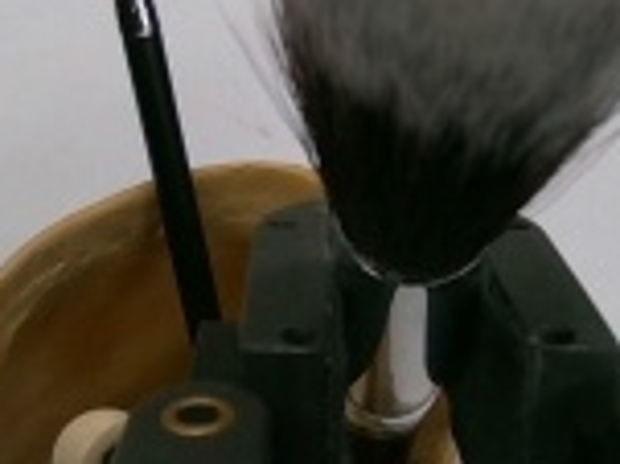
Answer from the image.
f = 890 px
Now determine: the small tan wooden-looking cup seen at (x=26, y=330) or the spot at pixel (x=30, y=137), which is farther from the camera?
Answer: the spot at pixel (x=30, y=137)
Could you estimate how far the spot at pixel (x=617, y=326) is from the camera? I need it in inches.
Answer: ~8.7 in
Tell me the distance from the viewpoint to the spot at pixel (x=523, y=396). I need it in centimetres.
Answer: ~7.9 cm
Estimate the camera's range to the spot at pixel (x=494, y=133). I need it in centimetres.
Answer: ~6.9 cm
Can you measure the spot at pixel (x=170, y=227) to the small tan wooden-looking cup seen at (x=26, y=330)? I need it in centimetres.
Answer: ~2.6 cm
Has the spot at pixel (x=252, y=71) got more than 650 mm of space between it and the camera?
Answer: nope
